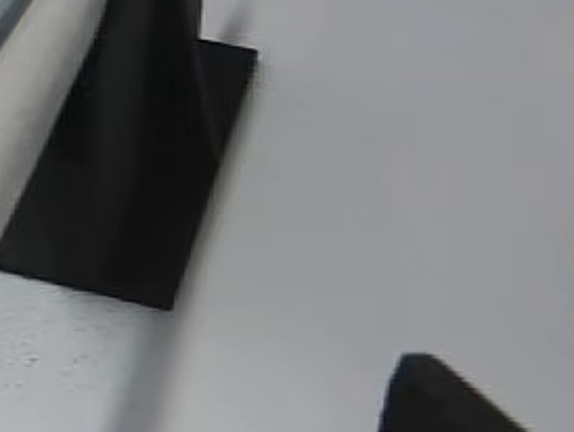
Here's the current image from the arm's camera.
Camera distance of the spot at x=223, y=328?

15.7 inches.

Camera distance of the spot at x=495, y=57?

20.5 inches.

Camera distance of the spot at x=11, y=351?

15.0 inches.

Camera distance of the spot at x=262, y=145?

18.3 inches.

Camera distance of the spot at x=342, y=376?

15.5 inches.

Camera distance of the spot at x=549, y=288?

17.0 inches.

